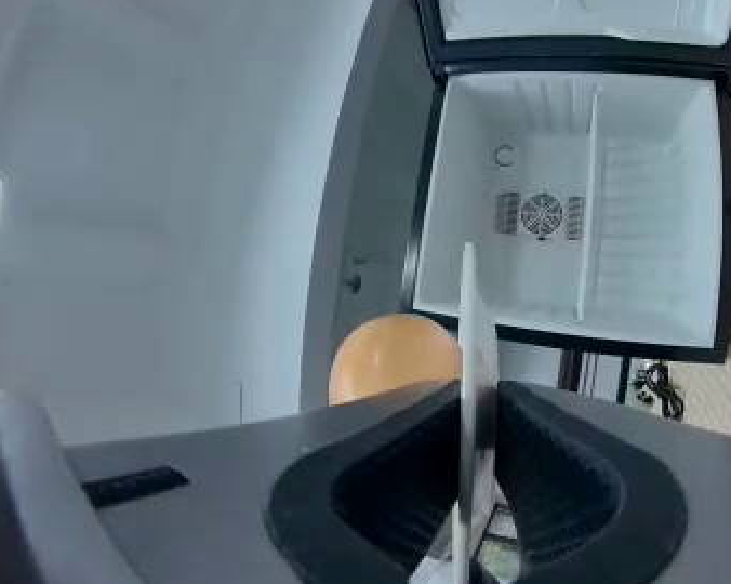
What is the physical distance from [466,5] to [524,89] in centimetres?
16.7

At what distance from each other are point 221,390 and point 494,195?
6.549 ft

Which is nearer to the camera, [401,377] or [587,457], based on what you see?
[587,457]

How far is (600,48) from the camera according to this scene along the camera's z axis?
265 mm

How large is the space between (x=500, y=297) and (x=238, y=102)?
6.988ft

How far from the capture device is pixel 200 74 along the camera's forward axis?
218.8 cm

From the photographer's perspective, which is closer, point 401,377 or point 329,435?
point 329,435

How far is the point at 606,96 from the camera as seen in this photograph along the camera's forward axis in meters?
0.34

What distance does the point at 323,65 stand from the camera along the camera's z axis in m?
1.57

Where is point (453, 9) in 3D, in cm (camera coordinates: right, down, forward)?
(9.3, -38.8, 34.0)

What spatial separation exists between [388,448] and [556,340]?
0.40 m

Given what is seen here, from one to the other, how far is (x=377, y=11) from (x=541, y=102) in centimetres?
157.7

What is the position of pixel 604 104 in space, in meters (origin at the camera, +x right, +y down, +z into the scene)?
(0.368, -0.298, 0.368)

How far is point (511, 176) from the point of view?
0.59m

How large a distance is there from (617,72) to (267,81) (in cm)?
207.8

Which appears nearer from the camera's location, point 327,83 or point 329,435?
point 329,435

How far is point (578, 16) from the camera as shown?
0.822ft

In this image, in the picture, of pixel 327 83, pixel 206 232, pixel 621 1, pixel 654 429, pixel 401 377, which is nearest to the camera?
pixel 654 429

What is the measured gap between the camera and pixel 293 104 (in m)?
1.70

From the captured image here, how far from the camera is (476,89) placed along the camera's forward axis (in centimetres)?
45.1

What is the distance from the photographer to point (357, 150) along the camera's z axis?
5.352ft

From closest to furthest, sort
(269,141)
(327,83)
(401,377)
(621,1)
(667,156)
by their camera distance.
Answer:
(401,377)
(621,1)
(667,156)
(327,83)
(269,141)

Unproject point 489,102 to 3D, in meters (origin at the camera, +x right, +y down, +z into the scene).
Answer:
(0.203, -0.334, 0.484)
